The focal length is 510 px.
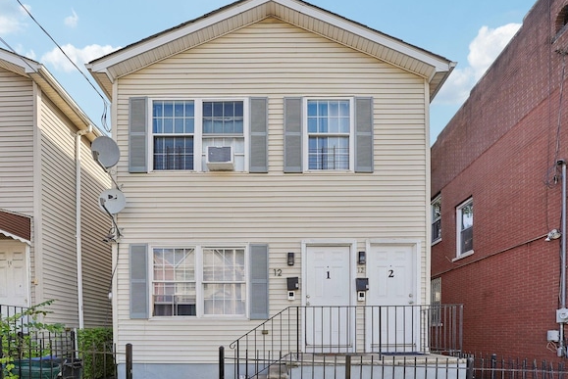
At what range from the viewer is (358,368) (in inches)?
297

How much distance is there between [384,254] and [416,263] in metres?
0.57

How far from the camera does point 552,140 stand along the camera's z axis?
27.6 feet

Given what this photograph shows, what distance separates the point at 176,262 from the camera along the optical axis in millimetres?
8817

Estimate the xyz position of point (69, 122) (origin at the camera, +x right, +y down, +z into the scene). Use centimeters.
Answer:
(-451, -140, 1066)

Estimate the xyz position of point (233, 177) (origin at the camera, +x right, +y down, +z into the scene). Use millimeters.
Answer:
(-869, -205, 8839)

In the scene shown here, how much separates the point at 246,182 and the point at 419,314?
12.1ft

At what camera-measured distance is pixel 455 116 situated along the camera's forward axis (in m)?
13.3

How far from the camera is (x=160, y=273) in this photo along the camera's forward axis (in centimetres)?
881

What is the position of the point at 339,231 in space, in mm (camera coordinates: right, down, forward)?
(962, 725, 8779)

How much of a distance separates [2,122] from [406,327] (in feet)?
26.5

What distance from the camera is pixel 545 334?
27.4ft

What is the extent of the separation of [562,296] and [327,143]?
175 inches

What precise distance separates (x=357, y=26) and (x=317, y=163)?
2404 mm

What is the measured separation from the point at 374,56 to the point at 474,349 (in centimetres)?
690

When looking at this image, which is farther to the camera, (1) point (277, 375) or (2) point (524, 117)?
(2) point (524, 117)

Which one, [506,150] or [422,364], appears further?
[506,150]

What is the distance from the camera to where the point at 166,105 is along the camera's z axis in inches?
355

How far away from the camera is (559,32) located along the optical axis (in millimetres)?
8190

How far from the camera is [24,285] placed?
9112mm
